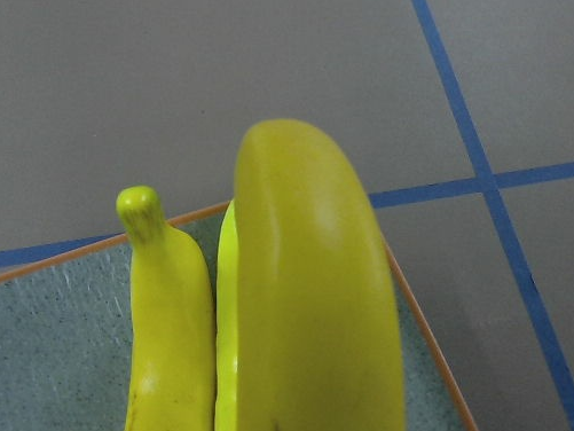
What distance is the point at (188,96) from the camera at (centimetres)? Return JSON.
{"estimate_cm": 35.8}
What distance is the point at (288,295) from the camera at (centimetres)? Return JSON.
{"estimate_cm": 13.8}
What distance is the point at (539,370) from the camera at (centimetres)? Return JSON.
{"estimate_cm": 28.5}
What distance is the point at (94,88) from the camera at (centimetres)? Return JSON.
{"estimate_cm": 36.0}
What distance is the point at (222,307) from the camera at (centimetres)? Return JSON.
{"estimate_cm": 21.0}
